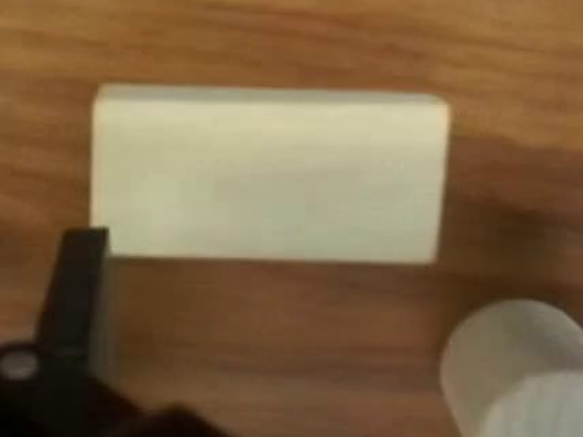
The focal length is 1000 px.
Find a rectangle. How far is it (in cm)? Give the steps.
Location: (239, 173)
Edge pixels: (93, 169), (444, 179)
Size in pixels = sqrt((444 - 93)**2 + (179 - 169)**2) = 351 px
Physical size ~ 5.7 cm
Distance from the camera = focal length * physical size / size in pixels = 1000 * 5.7 / 351 = 16.2 cm
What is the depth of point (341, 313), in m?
0.19
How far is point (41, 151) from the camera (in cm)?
18.7
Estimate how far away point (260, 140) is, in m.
0.16
